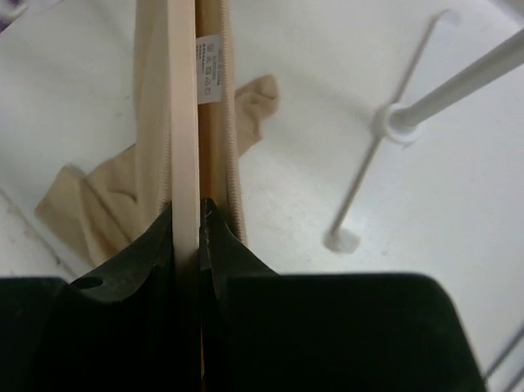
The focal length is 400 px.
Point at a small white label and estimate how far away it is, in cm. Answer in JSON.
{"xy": [208, 44], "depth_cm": 14.8}
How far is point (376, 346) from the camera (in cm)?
3.1
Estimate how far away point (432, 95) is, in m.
0.425
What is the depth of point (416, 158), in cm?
53.1
